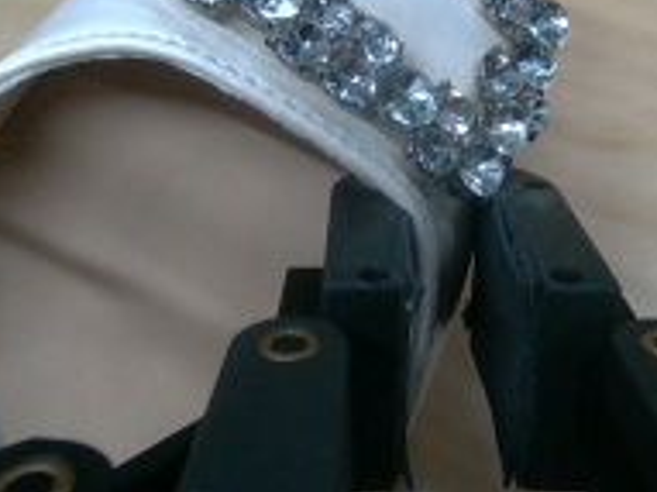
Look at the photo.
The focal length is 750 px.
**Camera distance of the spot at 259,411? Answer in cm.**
6.4 cm

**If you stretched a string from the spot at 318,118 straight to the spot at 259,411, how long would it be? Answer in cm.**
4.0 cm

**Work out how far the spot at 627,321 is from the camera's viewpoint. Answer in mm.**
75 mm

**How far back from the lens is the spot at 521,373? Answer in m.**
0.078 m

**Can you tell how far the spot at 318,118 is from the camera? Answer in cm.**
9.1 cm

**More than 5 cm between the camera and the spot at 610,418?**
Yes

